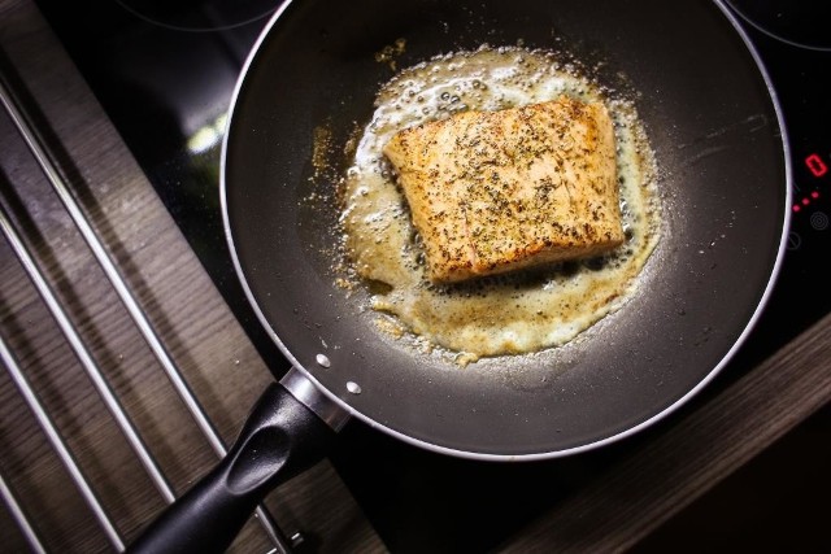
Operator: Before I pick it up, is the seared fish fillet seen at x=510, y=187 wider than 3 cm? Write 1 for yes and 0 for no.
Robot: 1
